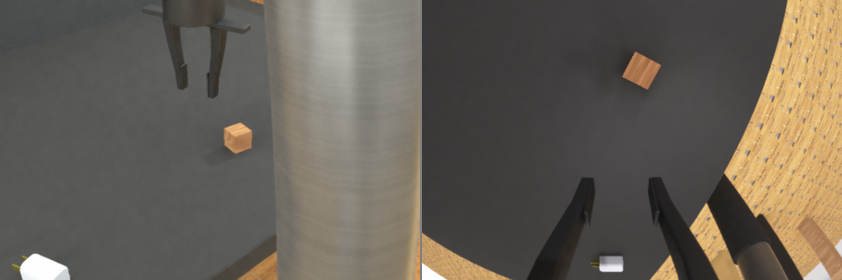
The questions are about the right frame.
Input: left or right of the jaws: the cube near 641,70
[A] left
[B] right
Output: B
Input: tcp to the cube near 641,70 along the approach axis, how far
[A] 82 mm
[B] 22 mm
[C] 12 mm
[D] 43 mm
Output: A
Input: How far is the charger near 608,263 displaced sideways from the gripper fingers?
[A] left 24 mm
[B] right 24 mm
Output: A
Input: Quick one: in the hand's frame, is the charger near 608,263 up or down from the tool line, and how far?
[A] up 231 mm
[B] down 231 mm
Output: B
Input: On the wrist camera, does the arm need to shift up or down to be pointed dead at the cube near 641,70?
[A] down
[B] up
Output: B
